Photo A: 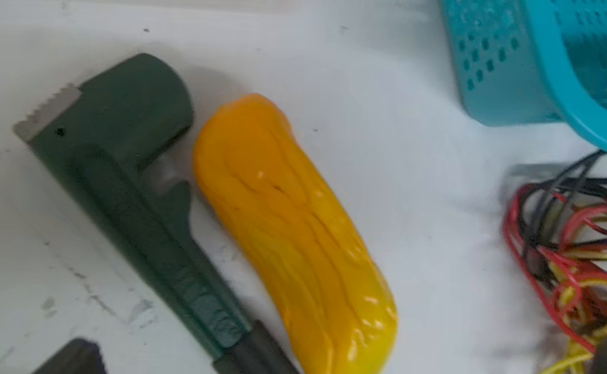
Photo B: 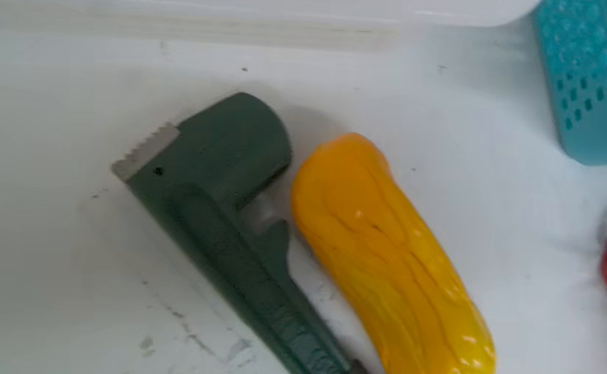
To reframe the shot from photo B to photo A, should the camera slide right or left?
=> right
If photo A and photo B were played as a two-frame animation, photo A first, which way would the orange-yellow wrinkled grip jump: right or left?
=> right
